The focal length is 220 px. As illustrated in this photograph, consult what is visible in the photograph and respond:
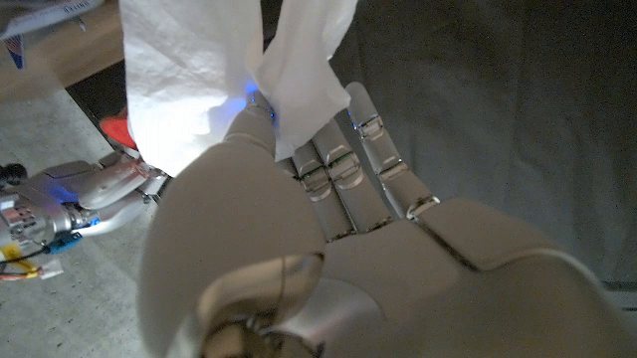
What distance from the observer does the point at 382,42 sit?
0.455 meters

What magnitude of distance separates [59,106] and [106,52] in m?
0.399

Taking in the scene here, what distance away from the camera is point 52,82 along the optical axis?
1.868ft

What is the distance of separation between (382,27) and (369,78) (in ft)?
0.287

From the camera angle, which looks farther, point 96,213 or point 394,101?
point 394,101

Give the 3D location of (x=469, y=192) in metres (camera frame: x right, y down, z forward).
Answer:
(0.391, 0.017, 0.557)

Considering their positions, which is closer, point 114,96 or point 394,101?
point 394,101

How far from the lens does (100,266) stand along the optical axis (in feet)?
2.473

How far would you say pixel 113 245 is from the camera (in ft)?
2.562

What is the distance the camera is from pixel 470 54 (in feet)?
1.425

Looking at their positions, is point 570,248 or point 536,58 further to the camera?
point 570,248

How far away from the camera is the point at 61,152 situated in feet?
2.350

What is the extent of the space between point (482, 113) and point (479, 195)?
0.625ft

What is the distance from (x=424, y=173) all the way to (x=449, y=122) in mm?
122

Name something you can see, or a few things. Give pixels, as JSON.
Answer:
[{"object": "cloth", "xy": [199, 81]}]

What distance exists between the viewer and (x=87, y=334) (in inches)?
28.83

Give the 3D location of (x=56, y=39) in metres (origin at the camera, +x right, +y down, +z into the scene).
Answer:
(-0.414, -0.215, 0.357)

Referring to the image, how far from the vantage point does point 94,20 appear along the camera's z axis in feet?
1.115
